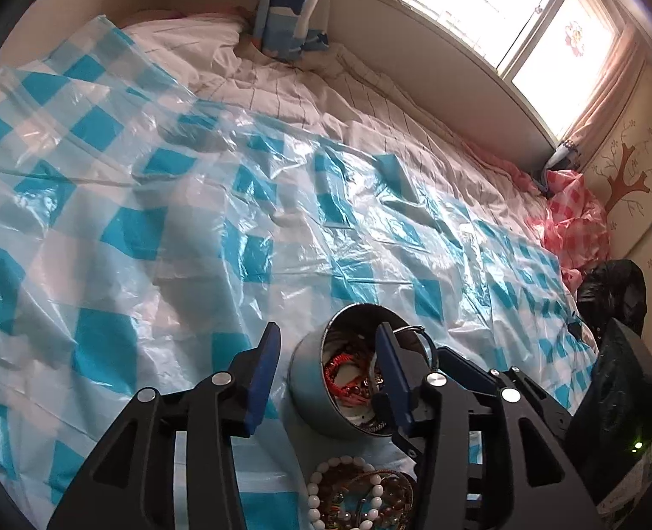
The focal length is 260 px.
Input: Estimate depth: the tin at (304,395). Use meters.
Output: 0.15 m or so.
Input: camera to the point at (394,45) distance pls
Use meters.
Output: I'd say 0.68 m.
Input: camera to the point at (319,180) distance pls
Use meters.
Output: Around 0.36 m.
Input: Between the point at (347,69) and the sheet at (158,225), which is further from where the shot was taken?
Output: The point at (347,69) is more distant.
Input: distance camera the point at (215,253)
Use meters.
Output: The depth is 0.19 m.
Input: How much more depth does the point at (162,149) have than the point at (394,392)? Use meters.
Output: Approximately 0.17 m.
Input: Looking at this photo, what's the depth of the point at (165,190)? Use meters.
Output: 0.21 m.
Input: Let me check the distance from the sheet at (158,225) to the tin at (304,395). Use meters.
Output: Estimated: 0.18 m.
